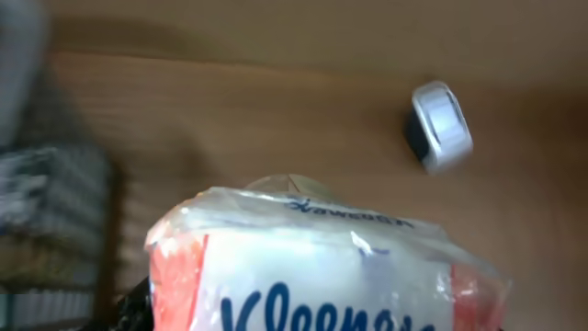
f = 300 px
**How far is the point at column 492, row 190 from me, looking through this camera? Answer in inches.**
22.0 in

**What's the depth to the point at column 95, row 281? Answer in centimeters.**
40.7 cm

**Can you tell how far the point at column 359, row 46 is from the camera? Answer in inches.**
22.8 in

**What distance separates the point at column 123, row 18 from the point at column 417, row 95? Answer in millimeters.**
522 mm

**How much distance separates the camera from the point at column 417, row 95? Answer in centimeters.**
51.3 cm

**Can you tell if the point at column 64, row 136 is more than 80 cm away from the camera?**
nope

